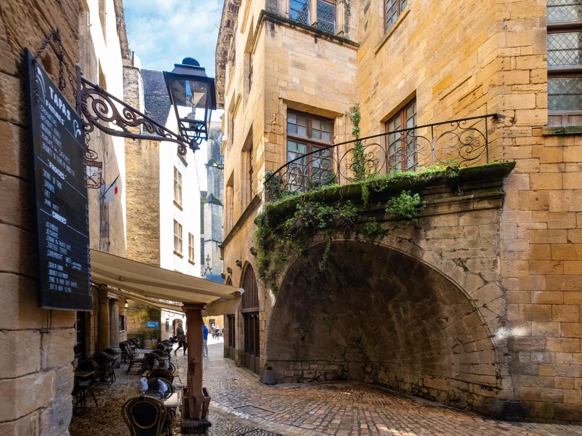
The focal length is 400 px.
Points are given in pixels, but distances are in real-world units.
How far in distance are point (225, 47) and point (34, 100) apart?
16.7 metres

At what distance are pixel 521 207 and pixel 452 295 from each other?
1645mm

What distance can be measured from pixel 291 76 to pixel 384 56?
228 centimetres

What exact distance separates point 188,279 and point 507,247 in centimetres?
455

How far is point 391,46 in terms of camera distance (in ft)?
30.8

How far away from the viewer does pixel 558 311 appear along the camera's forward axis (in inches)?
226

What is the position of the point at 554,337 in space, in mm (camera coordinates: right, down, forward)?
(3673, 1674, 5727)

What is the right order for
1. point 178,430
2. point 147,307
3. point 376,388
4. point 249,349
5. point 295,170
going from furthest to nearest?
point 147,307 → point 249,349 → point 295,170 → point 376,388 → point 178,430

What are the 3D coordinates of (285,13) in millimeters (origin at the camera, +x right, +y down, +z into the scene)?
(-152, -5287, 10407)

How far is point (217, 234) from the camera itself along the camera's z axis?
42.3 metres

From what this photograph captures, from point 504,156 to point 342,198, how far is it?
2627 millimetres

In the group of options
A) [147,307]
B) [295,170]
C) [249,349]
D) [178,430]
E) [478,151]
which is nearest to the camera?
[178,430]

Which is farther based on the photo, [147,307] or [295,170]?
[147,307]

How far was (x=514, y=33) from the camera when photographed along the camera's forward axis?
6.24 m

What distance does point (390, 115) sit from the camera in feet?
31.1

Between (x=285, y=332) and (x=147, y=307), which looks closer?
(x=285, y=332)

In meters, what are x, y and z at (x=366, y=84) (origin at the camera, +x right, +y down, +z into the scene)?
(1.96, -3.48, 10.53)

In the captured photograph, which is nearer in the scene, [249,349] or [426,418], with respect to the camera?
[426,418]

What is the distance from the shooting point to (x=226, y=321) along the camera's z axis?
1597 centimetres

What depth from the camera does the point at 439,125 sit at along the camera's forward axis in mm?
7523

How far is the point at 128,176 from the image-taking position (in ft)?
60.4

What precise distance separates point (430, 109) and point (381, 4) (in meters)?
3.72

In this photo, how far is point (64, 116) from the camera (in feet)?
8.26
